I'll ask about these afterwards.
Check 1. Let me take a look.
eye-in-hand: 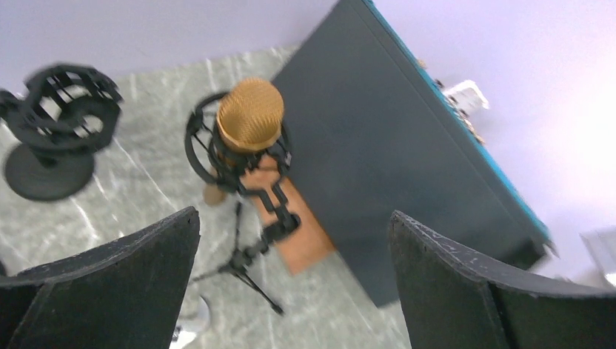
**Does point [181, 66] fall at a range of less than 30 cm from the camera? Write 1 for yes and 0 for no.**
0

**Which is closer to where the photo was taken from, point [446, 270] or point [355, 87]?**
Point [446, 270] is nearer the lens.

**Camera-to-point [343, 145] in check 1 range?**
Looks like 52.6 cm.

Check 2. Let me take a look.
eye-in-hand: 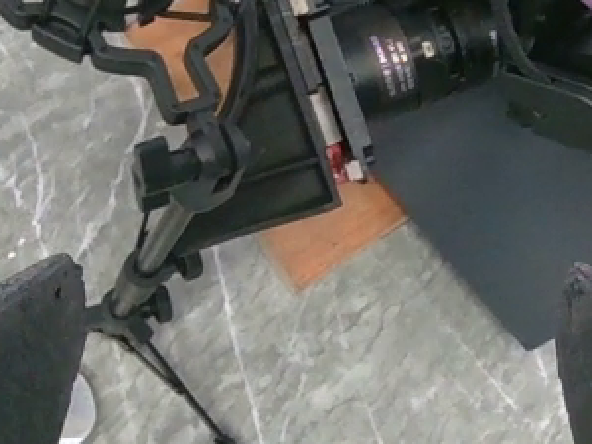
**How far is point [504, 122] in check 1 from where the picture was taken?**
Depth: 61.6 cm.

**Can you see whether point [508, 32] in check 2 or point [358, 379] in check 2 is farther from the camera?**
Probably point [358, 379] in check 2.

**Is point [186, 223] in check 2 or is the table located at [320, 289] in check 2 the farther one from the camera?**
Looks like the table located at [320, 289] in check 2.

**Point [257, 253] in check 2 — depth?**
It's 58.4 cm away.

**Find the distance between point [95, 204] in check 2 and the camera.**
It's 56.1 cm away.

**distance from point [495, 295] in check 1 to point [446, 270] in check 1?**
Somewhere around 2.3 cm.

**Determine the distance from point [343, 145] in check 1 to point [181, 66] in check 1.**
Close to 37.3 cm.

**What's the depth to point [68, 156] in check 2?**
Maybe 56.6 cm.

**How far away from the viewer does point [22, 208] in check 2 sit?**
Around 54.7 cm.

